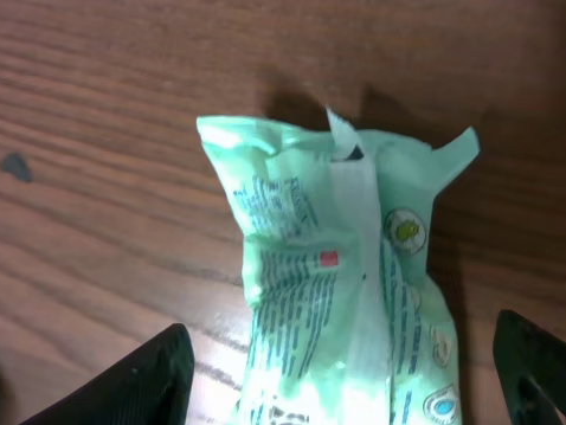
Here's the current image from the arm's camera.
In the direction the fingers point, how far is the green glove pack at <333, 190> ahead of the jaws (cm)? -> around 3cm
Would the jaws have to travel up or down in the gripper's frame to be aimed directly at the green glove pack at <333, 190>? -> up
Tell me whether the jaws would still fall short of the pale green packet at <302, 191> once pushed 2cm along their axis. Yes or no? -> yes
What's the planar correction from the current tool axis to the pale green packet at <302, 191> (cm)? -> 1cm to the left, 3cm up
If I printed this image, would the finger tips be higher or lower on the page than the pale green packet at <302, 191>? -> lower
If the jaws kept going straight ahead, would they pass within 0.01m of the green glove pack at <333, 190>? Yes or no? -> no
